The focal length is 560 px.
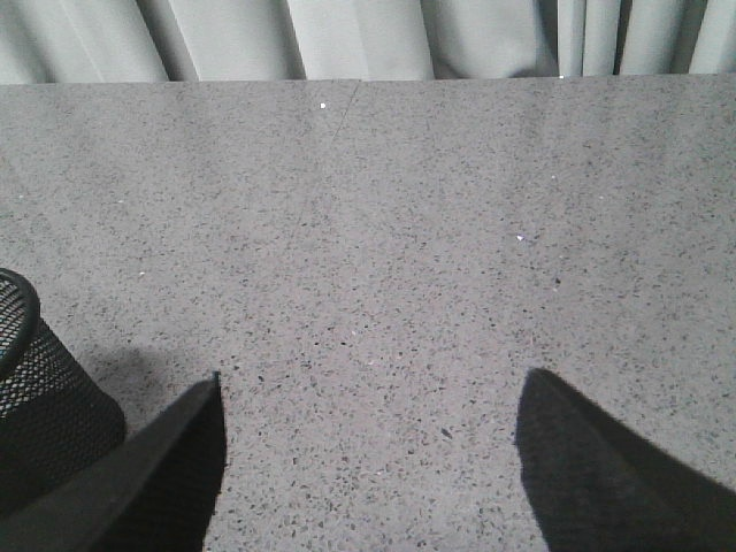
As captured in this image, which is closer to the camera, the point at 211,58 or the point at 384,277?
the point at 384,277

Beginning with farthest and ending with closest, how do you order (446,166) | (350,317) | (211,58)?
(211,58) > (446,166) > (350,317)

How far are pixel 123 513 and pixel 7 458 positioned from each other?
8.68 inches

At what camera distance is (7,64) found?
0.64m

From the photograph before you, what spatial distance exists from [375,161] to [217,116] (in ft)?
0.60

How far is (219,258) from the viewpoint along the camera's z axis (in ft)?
1.29

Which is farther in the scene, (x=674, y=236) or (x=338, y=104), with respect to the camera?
(x=338, y=104)

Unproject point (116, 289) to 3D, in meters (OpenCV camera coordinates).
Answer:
(-0.173, 0.017, 0.383)

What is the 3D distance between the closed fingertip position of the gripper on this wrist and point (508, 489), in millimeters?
167

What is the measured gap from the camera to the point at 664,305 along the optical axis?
31.8cm

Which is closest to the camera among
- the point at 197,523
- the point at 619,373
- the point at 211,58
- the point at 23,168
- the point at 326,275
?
the point at 197,523

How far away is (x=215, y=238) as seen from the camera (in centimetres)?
41.0

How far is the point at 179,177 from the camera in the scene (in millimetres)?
474

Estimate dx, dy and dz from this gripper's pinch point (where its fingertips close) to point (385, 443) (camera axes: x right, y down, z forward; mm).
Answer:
(6, 57, 161)

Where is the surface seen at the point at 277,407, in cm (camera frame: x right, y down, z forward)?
(-5.1, 7.7, 30.1)

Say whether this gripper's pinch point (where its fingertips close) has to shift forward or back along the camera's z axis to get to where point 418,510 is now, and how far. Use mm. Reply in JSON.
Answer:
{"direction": "forward", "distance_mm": 136}

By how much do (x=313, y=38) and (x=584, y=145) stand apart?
0.920 ft

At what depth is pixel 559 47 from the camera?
0.52 m

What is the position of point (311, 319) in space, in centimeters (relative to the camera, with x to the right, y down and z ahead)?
(-3.8, 3.4, 34.3)

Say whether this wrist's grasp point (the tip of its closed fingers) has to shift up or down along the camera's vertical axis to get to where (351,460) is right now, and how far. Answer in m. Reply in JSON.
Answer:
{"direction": "down", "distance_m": 0.064}

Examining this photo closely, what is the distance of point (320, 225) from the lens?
0.41m

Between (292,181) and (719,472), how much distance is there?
1.097 feet

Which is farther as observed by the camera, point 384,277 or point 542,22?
point 542,22

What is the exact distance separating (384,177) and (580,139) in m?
0.15

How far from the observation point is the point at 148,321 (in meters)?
0.36

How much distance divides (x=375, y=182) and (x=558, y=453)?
357 mm

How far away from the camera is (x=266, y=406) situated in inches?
11.89
